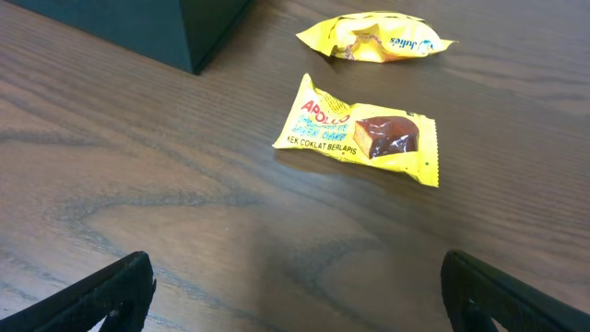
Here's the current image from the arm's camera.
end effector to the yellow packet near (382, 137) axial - 11.3 cm
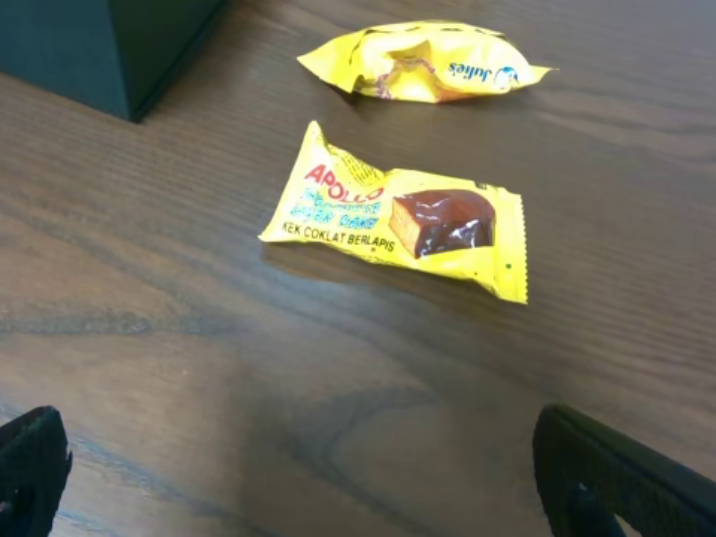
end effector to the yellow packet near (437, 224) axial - 11.3 cm
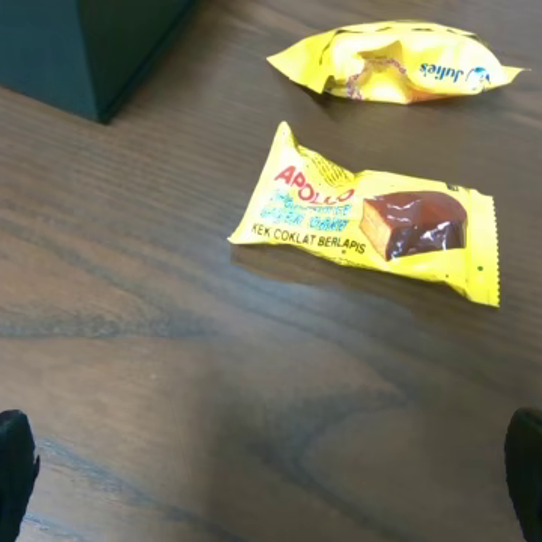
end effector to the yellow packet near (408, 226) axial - 11.3 cm
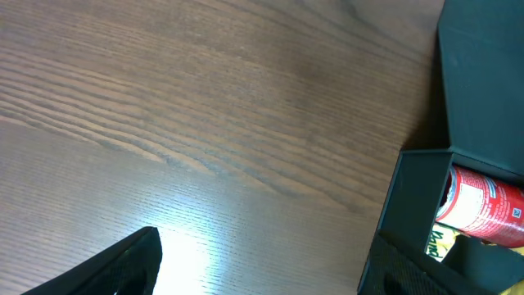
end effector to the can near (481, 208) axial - 13.0 cm
